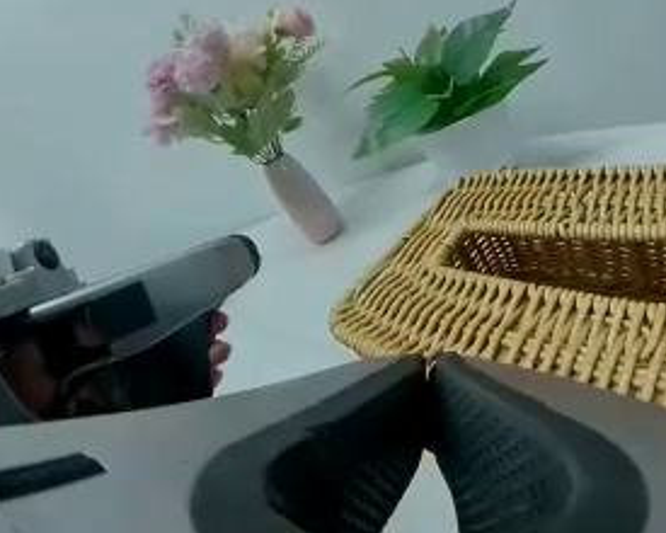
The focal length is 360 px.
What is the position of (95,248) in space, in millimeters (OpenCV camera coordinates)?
(-768, -27, 1159)

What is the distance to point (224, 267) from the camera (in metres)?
0.19

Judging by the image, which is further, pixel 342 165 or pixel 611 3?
pixel 342 165

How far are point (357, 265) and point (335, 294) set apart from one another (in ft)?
0.15

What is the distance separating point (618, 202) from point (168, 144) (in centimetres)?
43.5

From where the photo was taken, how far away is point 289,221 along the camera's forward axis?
67.9cm

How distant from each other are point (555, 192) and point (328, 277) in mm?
312

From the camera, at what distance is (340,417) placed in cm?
8.2

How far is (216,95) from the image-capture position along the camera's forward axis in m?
0.37

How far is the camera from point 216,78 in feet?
1.12

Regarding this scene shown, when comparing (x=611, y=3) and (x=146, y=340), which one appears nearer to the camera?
(x=146, y=340)

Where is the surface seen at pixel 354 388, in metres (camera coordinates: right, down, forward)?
(0.005, 0.032, 0.097)

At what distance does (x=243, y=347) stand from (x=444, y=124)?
335 mm

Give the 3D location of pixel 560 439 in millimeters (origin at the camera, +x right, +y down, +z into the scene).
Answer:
(42, 37, 63)

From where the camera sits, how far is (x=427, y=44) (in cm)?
33.5

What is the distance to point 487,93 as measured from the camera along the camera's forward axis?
0.26m

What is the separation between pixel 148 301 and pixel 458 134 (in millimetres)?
279

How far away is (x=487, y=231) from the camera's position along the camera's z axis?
0.649 ft

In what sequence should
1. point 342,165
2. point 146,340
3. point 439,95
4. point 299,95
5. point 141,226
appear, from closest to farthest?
point 146,340, point 439,95, point 299,95, point 342,165, point 141,226

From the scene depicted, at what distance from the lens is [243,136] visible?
0.45 meters

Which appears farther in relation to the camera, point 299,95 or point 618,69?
point 299,95

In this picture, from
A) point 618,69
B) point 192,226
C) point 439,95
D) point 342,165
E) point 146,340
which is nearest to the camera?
point 146,340

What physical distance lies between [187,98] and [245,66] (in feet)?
0.25
